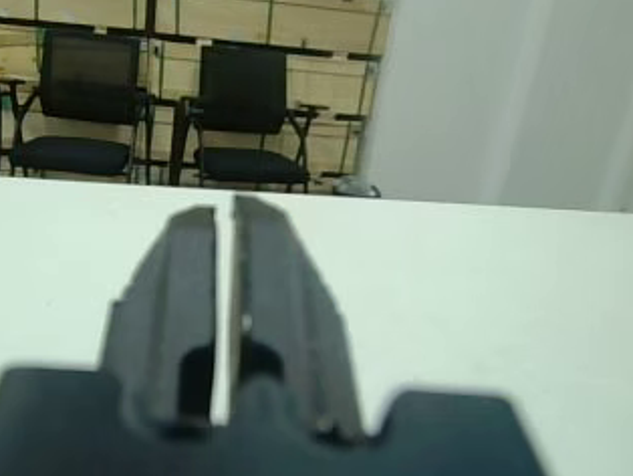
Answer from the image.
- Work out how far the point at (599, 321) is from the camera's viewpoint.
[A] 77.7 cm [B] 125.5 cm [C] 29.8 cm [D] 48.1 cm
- D
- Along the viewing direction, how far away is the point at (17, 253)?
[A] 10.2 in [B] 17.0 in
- B
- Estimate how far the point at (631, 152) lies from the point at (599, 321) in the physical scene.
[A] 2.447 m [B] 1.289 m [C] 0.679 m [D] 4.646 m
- A
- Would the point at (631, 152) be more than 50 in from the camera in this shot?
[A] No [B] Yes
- B
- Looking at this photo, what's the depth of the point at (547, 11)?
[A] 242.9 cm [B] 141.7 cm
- A
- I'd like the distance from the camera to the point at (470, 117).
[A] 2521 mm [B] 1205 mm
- A
